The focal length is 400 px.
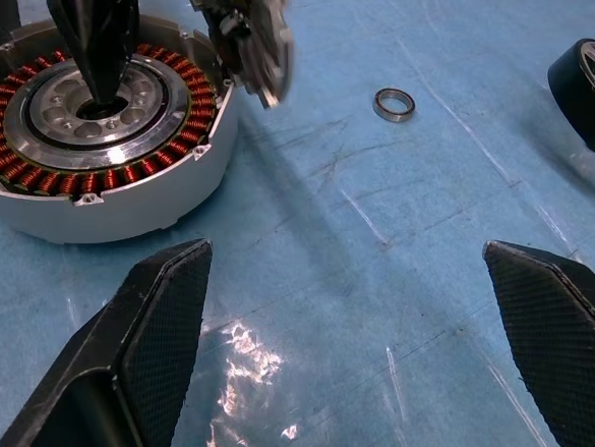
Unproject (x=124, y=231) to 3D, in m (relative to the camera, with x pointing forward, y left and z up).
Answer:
(0.128, 0.055, -0.003)

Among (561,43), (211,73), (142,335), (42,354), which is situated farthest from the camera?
(561,43)

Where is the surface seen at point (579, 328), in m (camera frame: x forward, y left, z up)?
(0.067, -0.048, -0.018)

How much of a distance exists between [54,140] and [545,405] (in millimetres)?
147

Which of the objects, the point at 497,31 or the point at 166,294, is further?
the point at 497,31

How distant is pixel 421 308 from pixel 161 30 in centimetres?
14.5

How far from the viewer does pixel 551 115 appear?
0.659 feet

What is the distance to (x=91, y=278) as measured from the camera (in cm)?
13.0

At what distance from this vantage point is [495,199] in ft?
0.545

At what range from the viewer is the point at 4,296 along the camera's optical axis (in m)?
0.125

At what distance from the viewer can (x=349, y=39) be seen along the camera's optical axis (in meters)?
0.219

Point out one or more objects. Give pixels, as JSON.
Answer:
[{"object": "tiny thin ring", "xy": [394, 104]}]

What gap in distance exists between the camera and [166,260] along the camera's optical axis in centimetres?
8.0

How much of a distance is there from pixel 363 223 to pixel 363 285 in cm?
2.5

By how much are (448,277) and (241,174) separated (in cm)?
8.7

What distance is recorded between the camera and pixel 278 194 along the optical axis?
15.6 cm

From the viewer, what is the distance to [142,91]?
14.1cm
